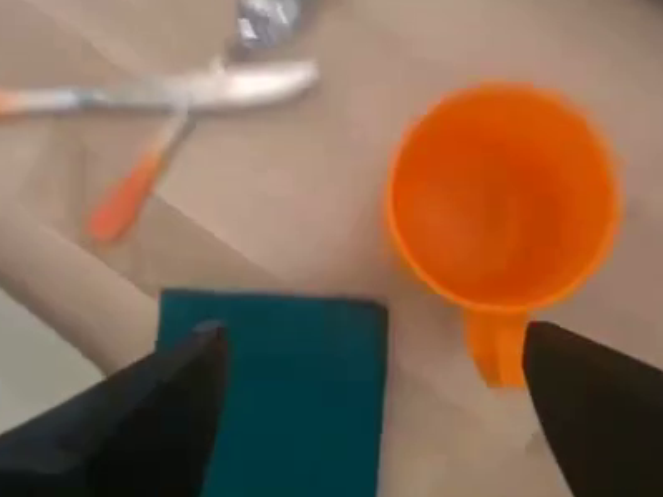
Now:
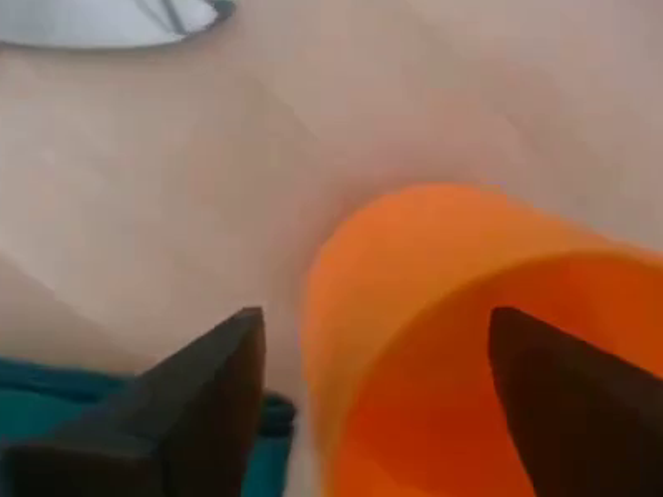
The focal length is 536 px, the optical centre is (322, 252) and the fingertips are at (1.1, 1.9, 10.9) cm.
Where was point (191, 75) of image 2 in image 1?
[305, 117]
